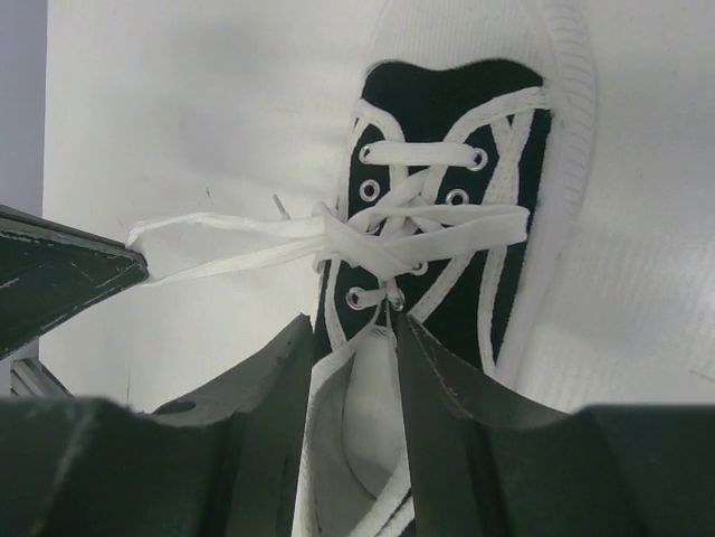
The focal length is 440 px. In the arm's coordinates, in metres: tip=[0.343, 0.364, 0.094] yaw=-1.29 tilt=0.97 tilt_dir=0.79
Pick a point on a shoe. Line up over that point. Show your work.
Shoe: pixel (463, 185)
Spot straight below the gripper: (373, 320)
Gap right in the picture ≈ 0.025 m
Gap up in the picture ≈ 0.049 m
Picture right, in the arm's axes = (cos(yaw), sin(yaw)) = (cos(-1.29), sin(-1.29)) = (0.277, -0.961)
Picture up, in the arm's axes = (-sin(yaw), cos(yaw)) = (0.961, 0.277)
Move = gap right × picture right + gap up × picture up = 0.025 × (0.277, -0.961) + 0.049 × (0.961, 0.277) = (0.054, -0.010) m
Target = tip + move = (0.343, 0.364) + (0.054, -0.010) = (0.397, 0.354) m
Distance to move = √(0.054² + (-0.010)²) = 0.055 m
Lined up before the move (within 0.02 m)? 0.055 ≥ 0.02, so no
